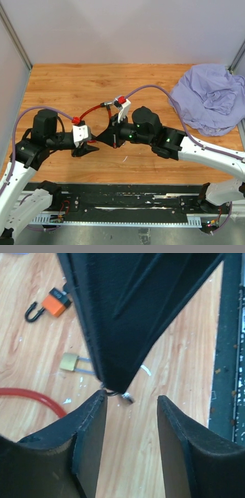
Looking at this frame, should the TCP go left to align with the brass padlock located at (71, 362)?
yes
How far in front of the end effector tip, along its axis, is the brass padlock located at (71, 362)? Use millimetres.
The brass padlock located at (71, 362) is 182 mm ahead.
